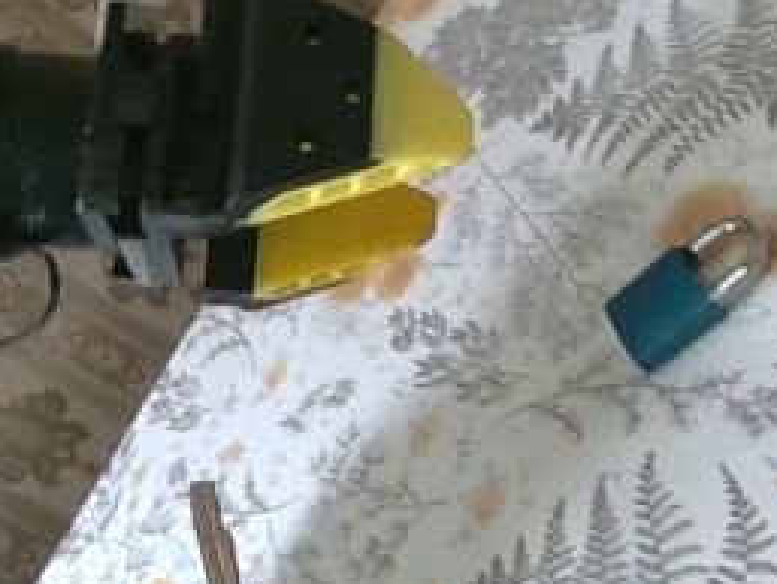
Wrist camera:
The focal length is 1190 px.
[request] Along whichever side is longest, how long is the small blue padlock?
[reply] around 6.1 centimetres
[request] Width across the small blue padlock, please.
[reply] around 3.1 centimetres
